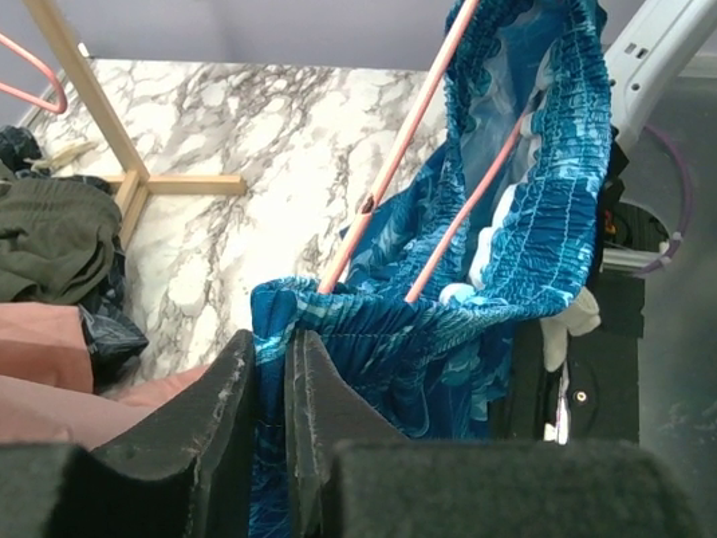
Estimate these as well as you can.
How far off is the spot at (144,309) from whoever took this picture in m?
0.626 meters
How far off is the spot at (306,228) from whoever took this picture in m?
0.667 meters
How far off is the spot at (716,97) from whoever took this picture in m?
0.714 meters
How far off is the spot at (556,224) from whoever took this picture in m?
0.247 meters
